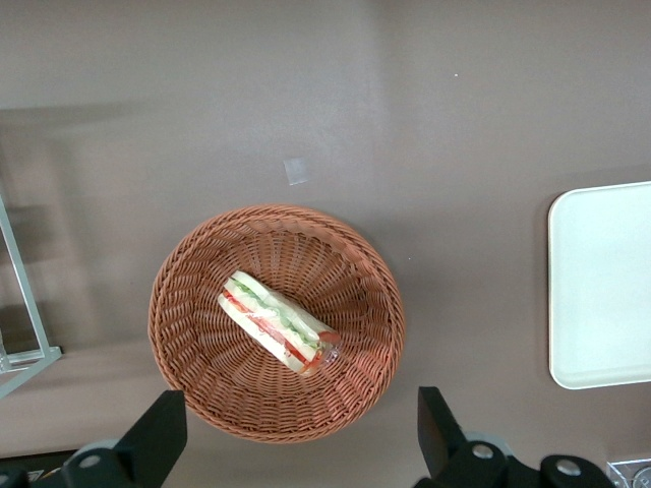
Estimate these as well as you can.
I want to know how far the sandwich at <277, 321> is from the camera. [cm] Maybe 41 cm.
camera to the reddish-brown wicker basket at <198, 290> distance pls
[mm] It's roughly 490 mm from the lens.
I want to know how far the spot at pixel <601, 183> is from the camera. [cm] It's about 48 cm away.
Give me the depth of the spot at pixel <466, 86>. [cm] I'd say 46 cm.
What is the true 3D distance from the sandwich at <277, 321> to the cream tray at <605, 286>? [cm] About 42 cm apart.
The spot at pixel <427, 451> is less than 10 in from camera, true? Yes.
